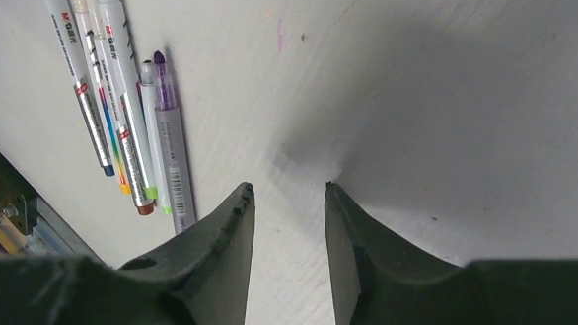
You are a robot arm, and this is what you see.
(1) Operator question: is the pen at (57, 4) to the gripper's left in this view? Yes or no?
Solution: yes
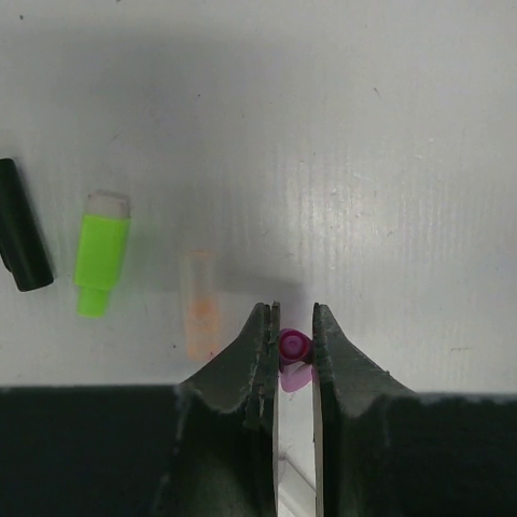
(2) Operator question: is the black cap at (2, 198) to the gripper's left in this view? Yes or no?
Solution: yes
